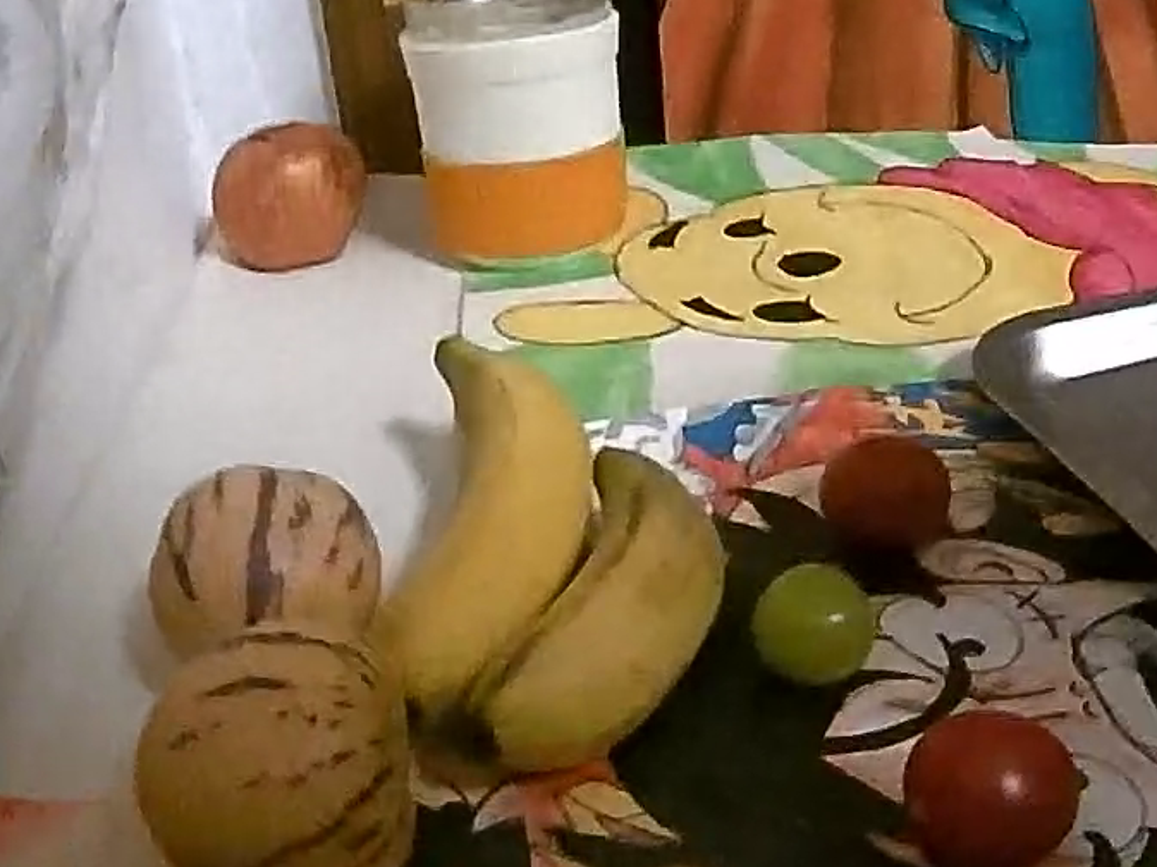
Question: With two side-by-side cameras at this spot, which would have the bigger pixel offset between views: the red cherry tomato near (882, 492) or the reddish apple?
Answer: the red cherry tomato

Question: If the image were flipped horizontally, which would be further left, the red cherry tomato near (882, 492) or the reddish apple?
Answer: the red cherry tomato

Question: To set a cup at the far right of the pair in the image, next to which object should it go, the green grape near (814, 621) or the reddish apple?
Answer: the green grape

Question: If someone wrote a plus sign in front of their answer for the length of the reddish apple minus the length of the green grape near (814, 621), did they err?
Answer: no

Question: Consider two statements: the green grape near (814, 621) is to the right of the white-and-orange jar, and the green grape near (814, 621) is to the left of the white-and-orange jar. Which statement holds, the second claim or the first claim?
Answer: the first claim

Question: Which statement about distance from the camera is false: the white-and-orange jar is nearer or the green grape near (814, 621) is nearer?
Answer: the white-and-orange jar is nearer

